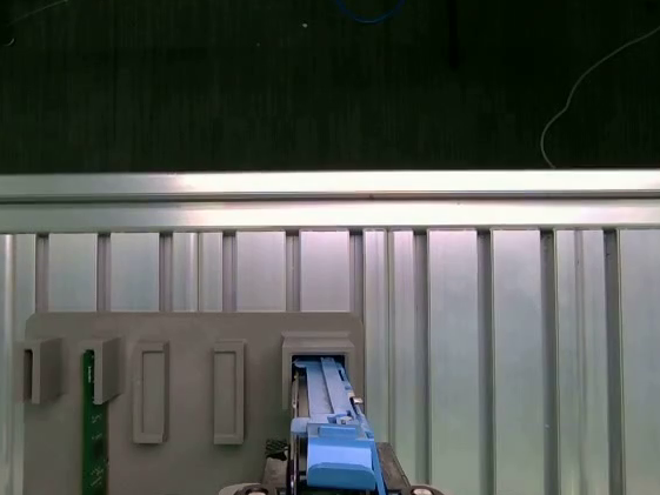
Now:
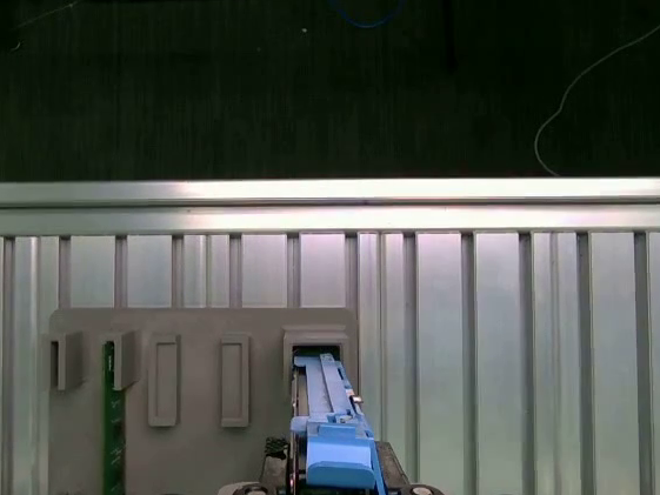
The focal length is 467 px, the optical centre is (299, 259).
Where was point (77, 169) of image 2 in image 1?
[71, 168]
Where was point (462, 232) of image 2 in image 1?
[478, 229]
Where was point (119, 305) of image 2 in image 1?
[101, 309]
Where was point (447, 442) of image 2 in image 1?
[462, 460]
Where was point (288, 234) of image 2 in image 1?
[287, 231]
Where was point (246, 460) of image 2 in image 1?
[241, 480]
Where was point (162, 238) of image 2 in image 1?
[149, 235]
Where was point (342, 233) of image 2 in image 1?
[346, 230]
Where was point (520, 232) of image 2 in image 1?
[542, 229]
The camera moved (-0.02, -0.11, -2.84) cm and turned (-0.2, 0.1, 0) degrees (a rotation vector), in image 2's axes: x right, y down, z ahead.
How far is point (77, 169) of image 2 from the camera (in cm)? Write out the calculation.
In image 1: (71, 168)
Lens distortion: small
Corrected for the turn = (71, 168) rotated by (0.2, -0.1, 0) degrees = (70, 166)
Shift in x = 70 - 77 = -7 px, too small to triangulate
Estimated depth ≈ 111.3 cm
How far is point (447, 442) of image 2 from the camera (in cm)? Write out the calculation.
In image 1: (462, 460)
Lens distortion: small
Corrected for the turn = (462, 460) rotated by (0.2, -0.1, 0) degrees = (461, 458)
Shift in y = 458 - 442 = 16 px
Pixels from centre = 458 - 259 = 199 px
Depth = (focal length · move down - pixels from centre · move ahead) / shift = (467 · (-0.11) - 199 · (-2.84)) / 16 = (-51.37 - (-565.16)) / 16 = 513.79 / 16 = 32.1 cm
